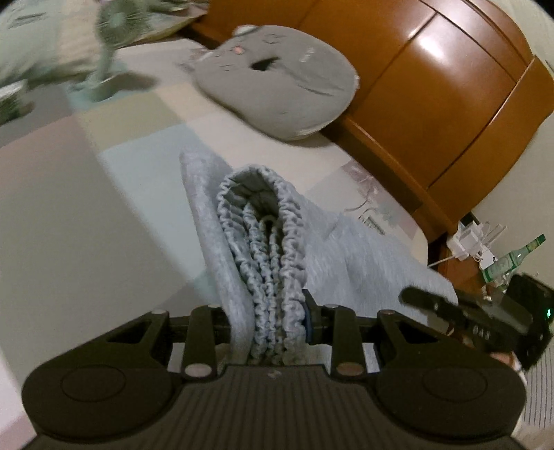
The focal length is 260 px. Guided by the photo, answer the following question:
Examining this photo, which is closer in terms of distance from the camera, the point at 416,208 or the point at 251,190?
the point at 251,190

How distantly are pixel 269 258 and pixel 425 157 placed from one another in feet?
1.883

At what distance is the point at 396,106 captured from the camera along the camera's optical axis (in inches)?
20.25

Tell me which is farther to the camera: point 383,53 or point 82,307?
point 383,53

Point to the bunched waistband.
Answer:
(263, 242)

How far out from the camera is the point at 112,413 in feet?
0.119

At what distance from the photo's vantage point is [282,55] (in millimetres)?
499

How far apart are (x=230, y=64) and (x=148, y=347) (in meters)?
0.597

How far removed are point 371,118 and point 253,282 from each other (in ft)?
1.936

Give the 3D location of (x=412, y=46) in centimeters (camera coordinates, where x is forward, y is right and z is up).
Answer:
(42.8, 33.2, 45.0)

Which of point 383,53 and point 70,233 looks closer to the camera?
point 70,233

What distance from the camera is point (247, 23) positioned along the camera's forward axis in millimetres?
595

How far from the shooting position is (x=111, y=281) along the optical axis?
21.7 cm

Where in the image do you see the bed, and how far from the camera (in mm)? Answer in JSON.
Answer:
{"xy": [104, 208], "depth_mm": 254}

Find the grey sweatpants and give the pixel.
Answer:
(346, 256)

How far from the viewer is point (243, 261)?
0.127 meters

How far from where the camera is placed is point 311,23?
0.515 meters

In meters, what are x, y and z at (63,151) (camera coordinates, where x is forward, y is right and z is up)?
(0.260, -0.298, 0.118)

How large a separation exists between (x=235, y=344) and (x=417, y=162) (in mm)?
610

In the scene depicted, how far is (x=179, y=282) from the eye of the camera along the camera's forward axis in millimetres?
251
